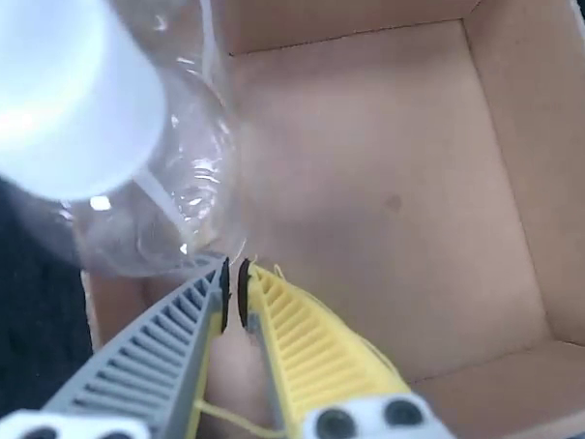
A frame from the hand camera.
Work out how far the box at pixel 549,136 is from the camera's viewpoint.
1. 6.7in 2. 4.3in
1.
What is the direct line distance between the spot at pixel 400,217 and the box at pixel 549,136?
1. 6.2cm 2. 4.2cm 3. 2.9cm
1.
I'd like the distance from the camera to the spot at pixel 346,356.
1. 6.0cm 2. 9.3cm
2.
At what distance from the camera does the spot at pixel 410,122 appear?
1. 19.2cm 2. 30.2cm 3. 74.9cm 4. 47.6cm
1.
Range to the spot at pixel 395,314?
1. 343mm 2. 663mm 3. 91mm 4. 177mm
4.
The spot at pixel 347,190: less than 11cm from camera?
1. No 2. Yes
1.
